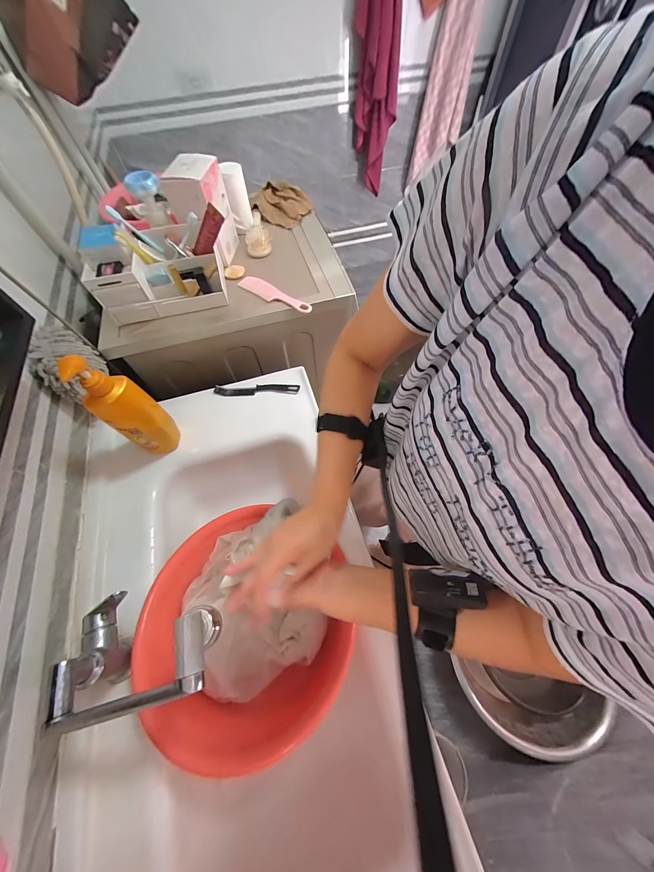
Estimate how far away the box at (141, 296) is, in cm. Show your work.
Edge pixels: (87, 289), (222, 263)
True size: about 30.6 cm
Size in pixels = sqrt((222 - 87)^2 + (289 - 263)^2) = 137 px
Focal length: about 280 px
Depth = focal length * true size / size in pixels = 280 * 30.6 / 137 = 62.5 cm
